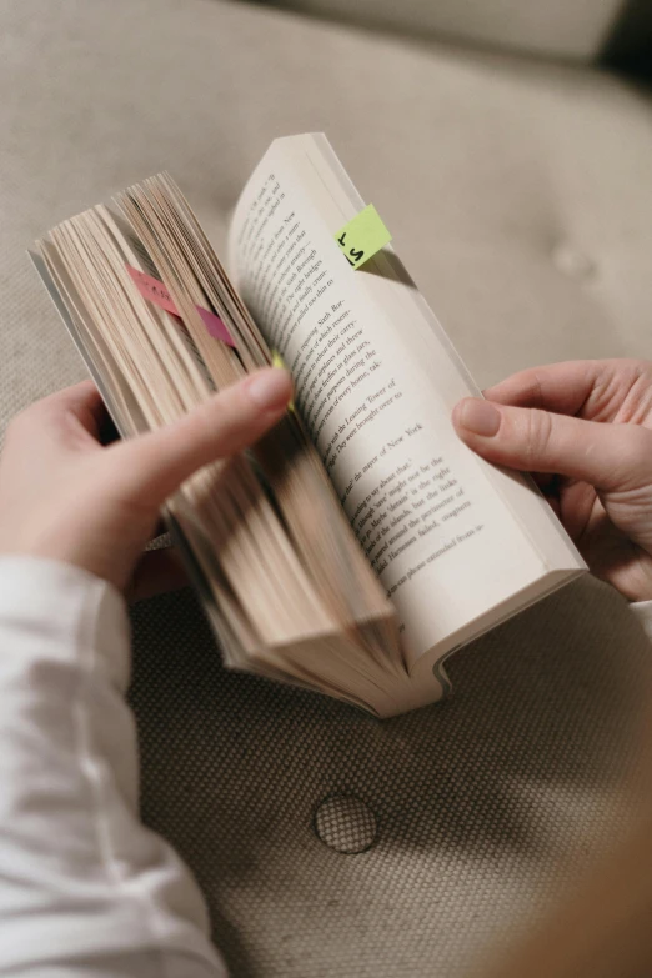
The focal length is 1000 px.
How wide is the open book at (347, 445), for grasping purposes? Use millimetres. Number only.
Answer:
105
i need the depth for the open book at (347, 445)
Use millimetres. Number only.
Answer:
326
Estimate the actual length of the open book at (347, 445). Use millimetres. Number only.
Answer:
185
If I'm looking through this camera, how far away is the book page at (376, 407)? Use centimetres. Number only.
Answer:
31.8
